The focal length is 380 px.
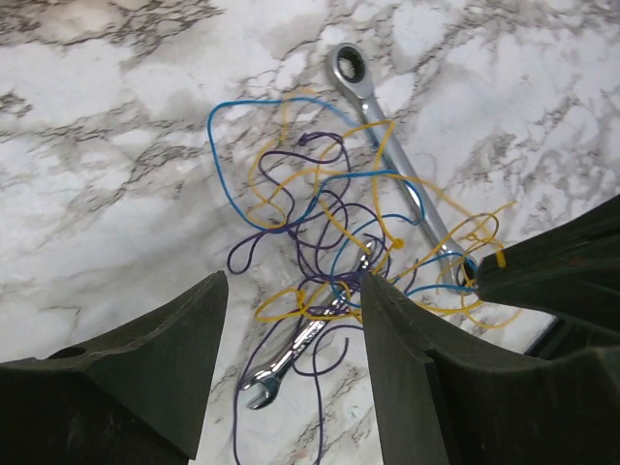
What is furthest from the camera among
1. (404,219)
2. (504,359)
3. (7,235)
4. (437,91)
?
(437,91)

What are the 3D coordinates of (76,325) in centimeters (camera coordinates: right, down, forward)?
(-12.3, 4.6, 19.5)

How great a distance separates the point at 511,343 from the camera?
0.383 metres

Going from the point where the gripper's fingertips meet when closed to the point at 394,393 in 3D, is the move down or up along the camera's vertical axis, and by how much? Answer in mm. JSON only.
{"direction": "down", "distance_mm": 21}

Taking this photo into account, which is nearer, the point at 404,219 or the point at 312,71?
the point at 312,71

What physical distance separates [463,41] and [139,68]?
0.942 feet

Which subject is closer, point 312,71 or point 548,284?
point 548,284

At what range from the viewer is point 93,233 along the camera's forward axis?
19.9 cm

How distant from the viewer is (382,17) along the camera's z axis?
11.78 inches

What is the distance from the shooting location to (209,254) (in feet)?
0.754

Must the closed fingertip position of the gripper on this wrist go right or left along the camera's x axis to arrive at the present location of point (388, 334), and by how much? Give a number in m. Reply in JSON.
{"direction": "right", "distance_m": 0.027}

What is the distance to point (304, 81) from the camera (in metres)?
0.263

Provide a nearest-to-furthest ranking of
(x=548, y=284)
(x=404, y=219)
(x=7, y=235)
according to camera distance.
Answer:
1. (x=548, y=284)
2. (x=7, y=235)
3. (x=404, y=219)

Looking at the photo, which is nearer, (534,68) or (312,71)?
(312,71)

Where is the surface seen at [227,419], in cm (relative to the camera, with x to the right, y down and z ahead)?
(-5.3, 11.4, 23.4)

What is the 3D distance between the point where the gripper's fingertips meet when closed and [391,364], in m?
0.059

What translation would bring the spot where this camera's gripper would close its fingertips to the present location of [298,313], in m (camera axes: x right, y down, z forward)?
(-0.003, 0.033, 0.111)

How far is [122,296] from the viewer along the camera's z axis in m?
0.206

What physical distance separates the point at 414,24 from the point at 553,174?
0.240 m

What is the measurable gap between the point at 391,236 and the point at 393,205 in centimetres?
2.5

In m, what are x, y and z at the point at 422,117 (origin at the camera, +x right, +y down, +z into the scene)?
(0.094, -0.101, 0.321)

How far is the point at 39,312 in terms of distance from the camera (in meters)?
0.187

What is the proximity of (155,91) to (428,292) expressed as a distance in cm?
25.3

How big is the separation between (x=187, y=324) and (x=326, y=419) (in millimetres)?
208

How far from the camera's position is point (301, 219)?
26.2cm

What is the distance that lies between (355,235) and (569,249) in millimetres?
153

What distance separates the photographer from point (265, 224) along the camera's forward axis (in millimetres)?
248
